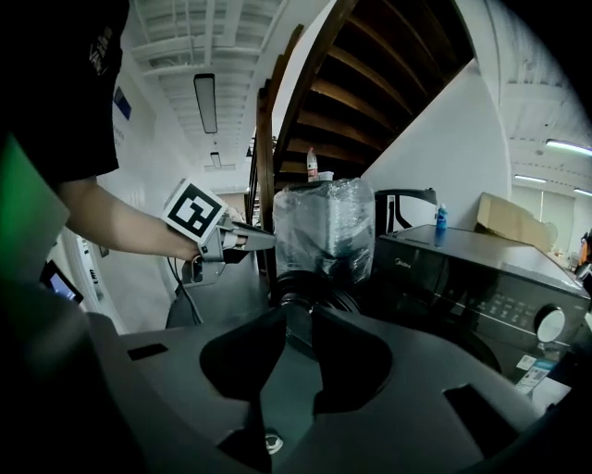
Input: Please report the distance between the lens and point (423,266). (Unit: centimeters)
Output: ~27 centimetres
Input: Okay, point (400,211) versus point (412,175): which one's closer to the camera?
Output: Point (400,211)
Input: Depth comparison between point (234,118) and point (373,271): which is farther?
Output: Point (234,118)
